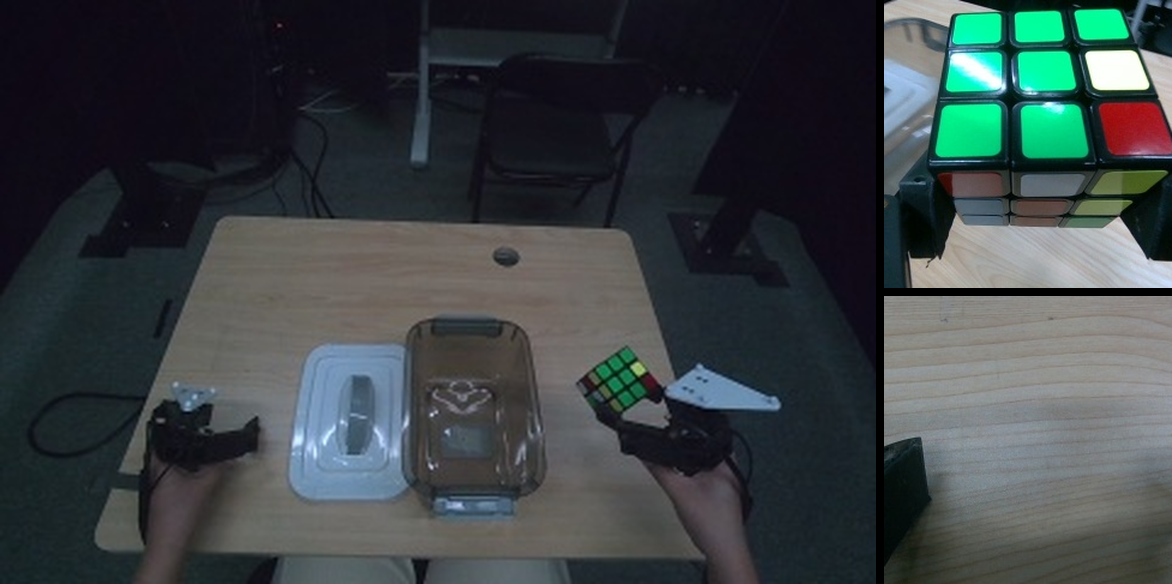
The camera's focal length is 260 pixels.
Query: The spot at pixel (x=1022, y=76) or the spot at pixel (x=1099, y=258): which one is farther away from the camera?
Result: the spot at pixel (x=1099, y=258)
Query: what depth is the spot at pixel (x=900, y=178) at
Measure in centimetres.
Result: 28.7 centimetres
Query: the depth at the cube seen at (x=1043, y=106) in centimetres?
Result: 7.1 centimetres
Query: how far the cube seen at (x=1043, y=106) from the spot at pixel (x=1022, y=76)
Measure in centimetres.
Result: 1.2 centimetres
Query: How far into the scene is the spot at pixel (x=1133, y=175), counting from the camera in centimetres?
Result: 6.9 centimetres
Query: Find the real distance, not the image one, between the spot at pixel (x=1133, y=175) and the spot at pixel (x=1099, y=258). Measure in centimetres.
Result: 20.2 centimetres
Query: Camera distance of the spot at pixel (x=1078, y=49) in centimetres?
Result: 8.1 centimetres
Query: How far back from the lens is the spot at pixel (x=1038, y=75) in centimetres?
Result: 7.6 centimetres
